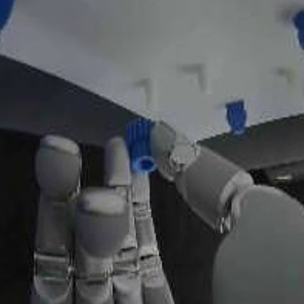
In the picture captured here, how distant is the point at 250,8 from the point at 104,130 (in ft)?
0.644

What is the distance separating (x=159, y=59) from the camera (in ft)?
0.457

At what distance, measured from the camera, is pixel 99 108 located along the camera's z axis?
20.9 centimetres

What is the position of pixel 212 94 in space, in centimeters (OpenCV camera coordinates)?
(5.3, -4.3, 18.5)

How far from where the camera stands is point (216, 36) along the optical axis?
0.119 m

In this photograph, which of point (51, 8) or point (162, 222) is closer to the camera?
point (51, 8)

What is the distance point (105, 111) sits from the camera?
0.218 metres

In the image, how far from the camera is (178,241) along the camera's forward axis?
3.129ft

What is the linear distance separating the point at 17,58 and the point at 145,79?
0.089 metres

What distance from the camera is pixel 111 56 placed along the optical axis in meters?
0.132

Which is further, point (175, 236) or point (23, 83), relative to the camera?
point (175, 236)

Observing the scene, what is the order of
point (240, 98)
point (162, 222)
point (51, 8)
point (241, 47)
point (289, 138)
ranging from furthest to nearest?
point (162, 222), point (289, 138), point (240, 98), point (241, 47), point (51, 8)

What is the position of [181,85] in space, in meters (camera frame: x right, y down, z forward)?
(0.023, -0.044, 0.170)

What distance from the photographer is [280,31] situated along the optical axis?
0.109m

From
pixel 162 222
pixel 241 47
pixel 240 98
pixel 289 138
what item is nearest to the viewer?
pixel 241 47

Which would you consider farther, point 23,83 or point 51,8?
point 23,83

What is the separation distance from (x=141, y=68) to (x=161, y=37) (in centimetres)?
3.0

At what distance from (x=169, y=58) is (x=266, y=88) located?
97mm

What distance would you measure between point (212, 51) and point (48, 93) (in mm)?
131

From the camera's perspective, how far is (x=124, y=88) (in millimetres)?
169

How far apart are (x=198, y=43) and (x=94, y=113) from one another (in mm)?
127

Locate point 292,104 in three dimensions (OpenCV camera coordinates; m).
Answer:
(0.149, -0.050, 0.195)

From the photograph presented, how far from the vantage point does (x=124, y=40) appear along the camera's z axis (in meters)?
0.121
